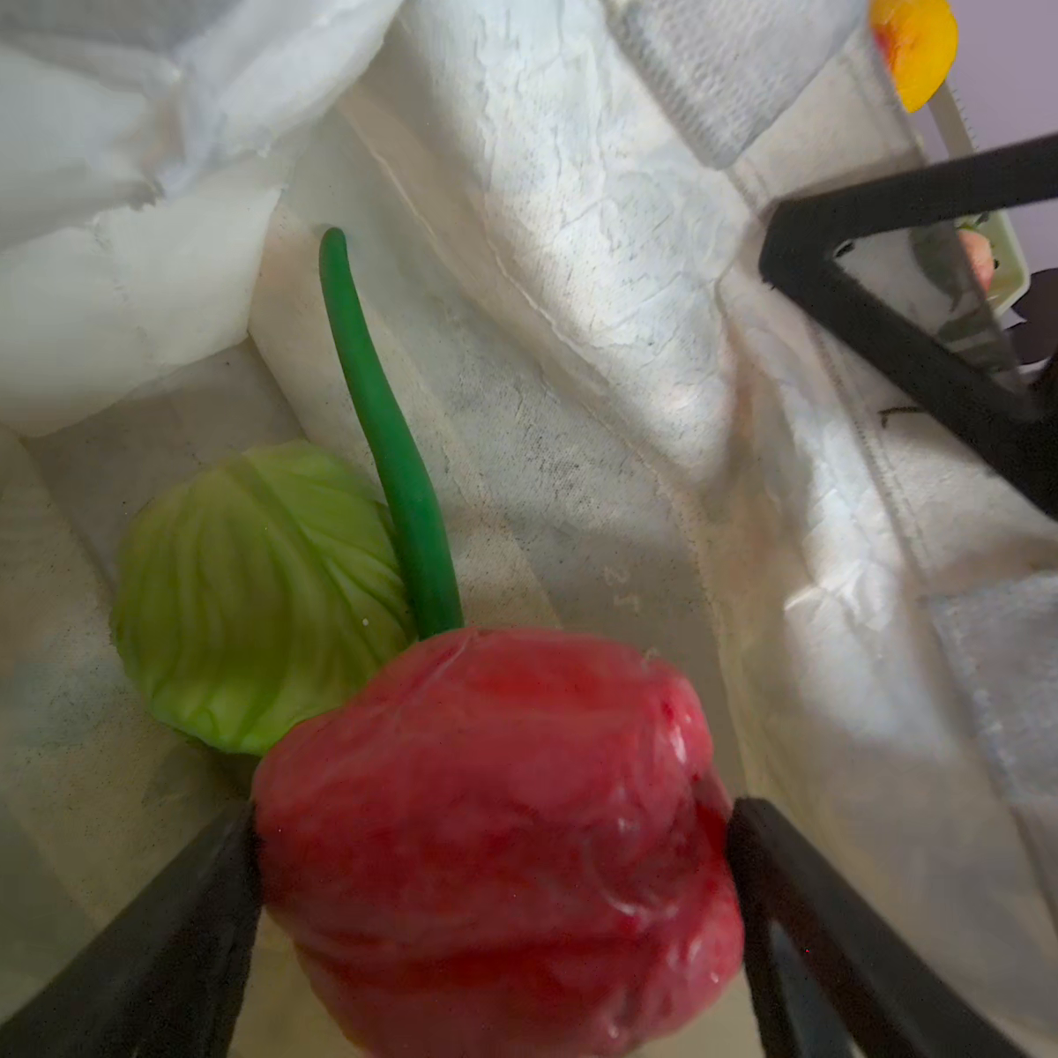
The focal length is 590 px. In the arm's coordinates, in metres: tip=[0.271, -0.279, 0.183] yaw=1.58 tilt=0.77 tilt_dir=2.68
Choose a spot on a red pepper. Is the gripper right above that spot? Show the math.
Red pepper: pixel (504, 750)
Spot straight below the gripper: (484, 846)
Offset right in the picture: about -0.004 m
Offset up in the picture: about 0.016 m
Picture right, in the arm's axes = (cos(yaw), sin(yaw)) = (cos(1.58), sin(1.58)) = (-0.009, 1.000)
Picture up, in the arm's axes = (-sin(yaw), cos(yaw)) = (-1.000, -0.009)
Move = offset right * picture right + offset up * picture up = -0.004 * (-0.009, 1.000) + 0.016 * (-1.000, -0.009) = (-0.016, -0.004) m
New position = tip + move = (0.271, -0.279) + (-0.016, -0.004) = (0.255, -0.283) m
Length of the move = sqrt((-0.016)^2 + (-0.004)^2) = 0.016 m
Lined up (within 0.02 m)? 0.016 < 0.02, so yes
